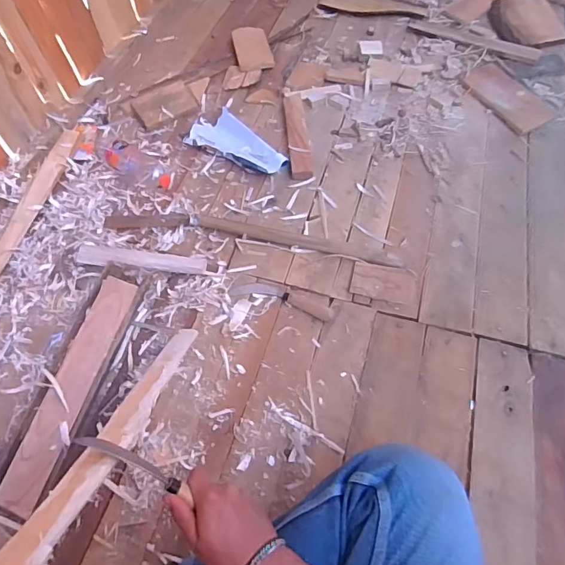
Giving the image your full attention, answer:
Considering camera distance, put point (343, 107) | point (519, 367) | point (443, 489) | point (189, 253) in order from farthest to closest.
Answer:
1. point (343, 107)
2. point (189, 253)
3. point (519, 367)
4. point (443, 489)

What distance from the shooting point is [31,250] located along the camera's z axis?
3.010ft

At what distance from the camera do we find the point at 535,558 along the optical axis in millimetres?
665

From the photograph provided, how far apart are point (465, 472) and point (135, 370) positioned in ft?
1.802

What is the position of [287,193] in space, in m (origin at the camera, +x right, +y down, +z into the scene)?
(0.009, -0.199, 1.012)

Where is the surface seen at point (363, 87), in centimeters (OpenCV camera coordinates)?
(21.4, -52.0, 121.3)

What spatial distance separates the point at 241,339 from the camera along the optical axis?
0.829 m

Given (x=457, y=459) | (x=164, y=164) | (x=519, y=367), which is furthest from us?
(x=164, y=164)

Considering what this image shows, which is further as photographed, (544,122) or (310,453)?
(544,122)

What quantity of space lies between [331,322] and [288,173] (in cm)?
37.6

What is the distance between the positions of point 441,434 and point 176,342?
0.452 m

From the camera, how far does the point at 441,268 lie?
915 millimetres

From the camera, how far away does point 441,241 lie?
95.2 cm

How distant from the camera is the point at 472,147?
3.581 feet

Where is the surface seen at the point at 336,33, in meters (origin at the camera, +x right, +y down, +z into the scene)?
(0.160, -0.744, 1.349)

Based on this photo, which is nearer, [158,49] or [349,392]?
[349,392]

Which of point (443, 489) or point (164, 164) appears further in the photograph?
point (164, 164)

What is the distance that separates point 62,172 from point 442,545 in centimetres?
98.9

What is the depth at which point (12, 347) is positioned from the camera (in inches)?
31.88

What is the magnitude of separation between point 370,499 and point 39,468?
48.4 cm

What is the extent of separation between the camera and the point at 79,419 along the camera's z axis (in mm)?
722

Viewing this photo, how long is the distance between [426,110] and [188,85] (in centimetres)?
61.8

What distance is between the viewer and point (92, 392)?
74.0 centimetres
